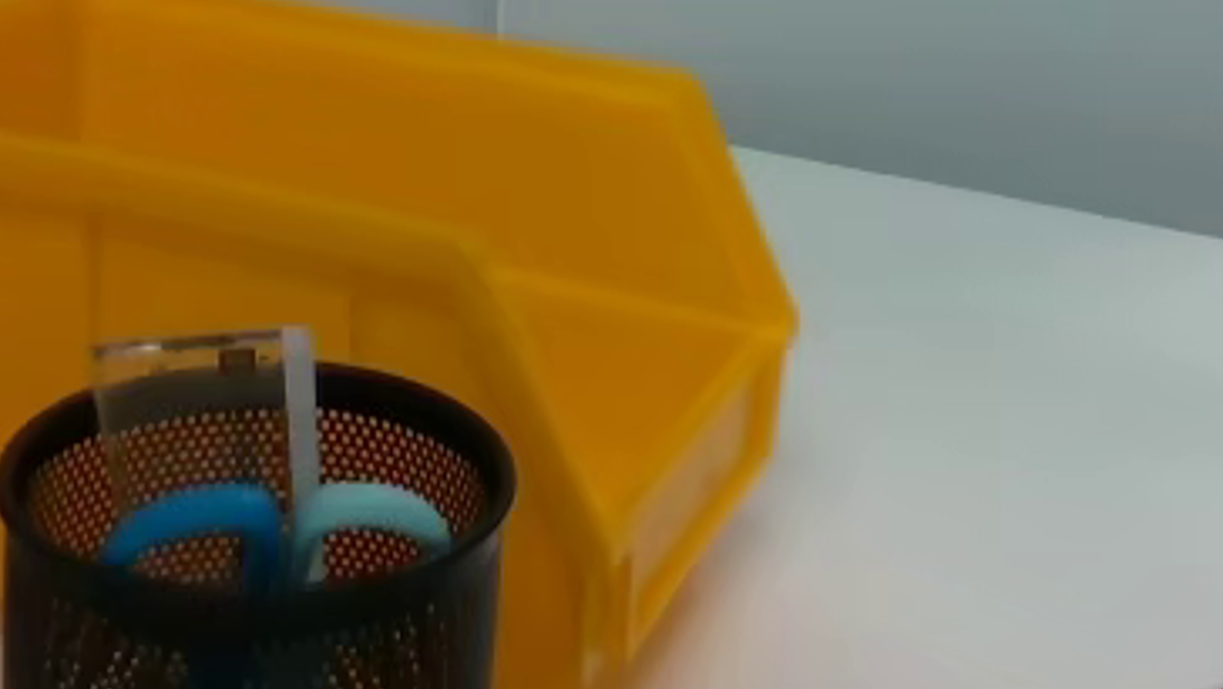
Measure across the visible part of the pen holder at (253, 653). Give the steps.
True size ≈ 7.5 cm
Edge pixels: (5, 626), (492, 626)
Size in the image = 492 - 5 = 487 px
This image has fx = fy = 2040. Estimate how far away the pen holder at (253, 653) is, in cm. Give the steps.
Distance from the camera = focal length × true size / size in the image = 2040 × 7.5 / 487 = 31.4 cm
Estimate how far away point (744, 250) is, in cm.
52.3
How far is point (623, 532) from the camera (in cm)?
41.4
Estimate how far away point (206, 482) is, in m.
0.307
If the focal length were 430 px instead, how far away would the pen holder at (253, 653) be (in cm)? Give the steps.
Distance from the camera = focal length × true size / size in the image = 430 × 7.5 / 487 = 6.6 cm
